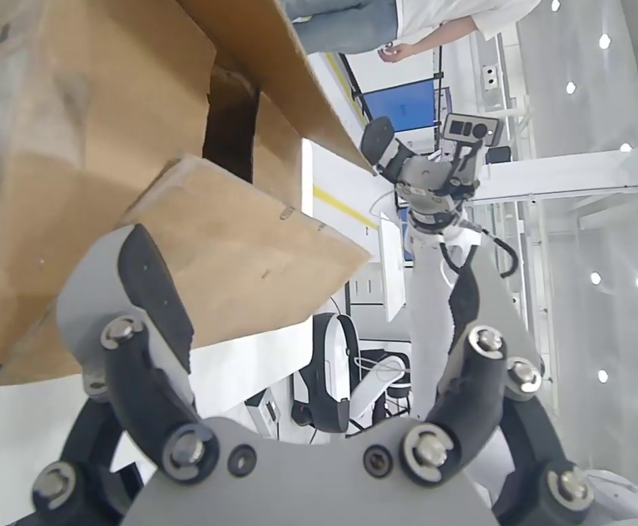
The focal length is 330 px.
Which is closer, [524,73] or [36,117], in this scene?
[36,117]

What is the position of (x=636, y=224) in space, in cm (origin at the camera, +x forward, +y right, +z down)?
(469.4, 481.4, -56.4)

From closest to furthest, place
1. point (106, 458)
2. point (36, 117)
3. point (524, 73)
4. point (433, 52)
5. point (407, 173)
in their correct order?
1. point (106, 458)
2. point (36, 117)
3. point (407, 173)
4. point (433, 52)
5. point (524, 73)

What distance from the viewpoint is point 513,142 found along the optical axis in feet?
18.889

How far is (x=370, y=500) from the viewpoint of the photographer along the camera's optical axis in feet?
0.184

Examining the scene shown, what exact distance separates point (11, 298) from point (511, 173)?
6.117 m

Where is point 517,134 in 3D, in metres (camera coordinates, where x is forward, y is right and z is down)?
(5.698, 3.625, -2.351)

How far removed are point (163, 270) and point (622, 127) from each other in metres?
6.261

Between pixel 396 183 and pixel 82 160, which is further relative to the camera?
pixel 396 183

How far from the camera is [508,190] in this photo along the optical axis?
204.11 inches

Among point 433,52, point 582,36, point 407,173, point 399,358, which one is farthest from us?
point 582,36

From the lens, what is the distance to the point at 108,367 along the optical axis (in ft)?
0.237

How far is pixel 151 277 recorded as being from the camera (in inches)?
3.92

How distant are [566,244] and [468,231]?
7.058m

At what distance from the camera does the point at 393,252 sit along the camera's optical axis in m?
2.063

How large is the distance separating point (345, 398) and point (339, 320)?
472mm

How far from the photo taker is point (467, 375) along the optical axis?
7.8 centimetres

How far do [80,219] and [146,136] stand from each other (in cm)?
6.6

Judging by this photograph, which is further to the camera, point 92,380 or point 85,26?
point 85,26

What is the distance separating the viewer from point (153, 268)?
0.102 meters

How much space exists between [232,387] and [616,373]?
6914 millimetres

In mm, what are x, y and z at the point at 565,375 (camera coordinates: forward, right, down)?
(5690, 4276, 1970)

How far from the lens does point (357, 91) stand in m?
3.893
